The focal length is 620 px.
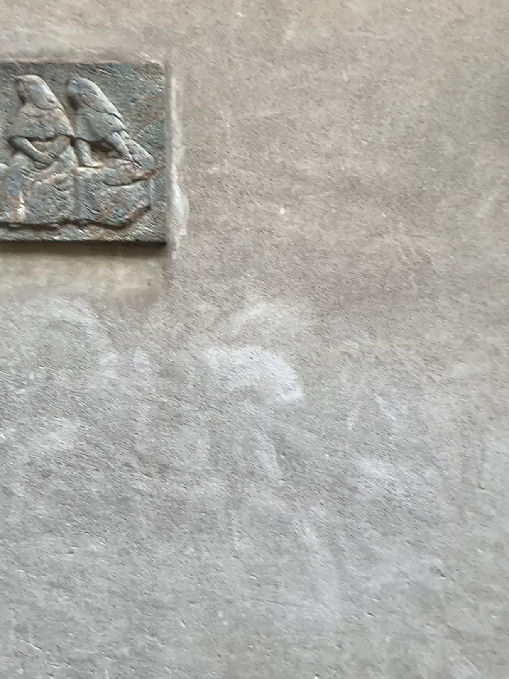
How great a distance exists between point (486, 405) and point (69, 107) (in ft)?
5.48

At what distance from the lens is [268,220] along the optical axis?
2.04 meters

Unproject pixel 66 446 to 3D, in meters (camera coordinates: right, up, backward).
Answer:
(-0.60, -0.34, -1.99)

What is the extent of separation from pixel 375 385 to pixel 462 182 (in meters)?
0.74

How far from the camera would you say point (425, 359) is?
6.67 ft

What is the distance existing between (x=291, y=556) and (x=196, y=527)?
0.32 metres

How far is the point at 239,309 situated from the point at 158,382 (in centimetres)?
35

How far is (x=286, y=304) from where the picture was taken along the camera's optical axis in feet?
6.65

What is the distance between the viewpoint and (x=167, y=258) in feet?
6.60

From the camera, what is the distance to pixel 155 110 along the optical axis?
202 cm

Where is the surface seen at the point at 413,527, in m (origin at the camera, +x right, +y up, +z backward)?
(0.52, -0.61, -2.02)

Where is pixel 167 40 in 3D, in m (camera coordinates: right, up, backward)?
(-0.29, 0.99, -2.03)

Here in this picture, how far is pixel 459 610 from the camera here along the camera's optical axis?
2.01 m

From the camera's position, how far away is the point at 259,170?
2.04 m

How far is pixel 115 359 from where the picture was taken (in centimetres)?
200

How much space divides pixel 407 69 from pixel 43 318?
1.47m

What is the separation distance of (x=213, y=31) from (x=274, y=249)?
2.48ft

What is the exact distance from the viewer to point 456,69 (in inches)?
81.3
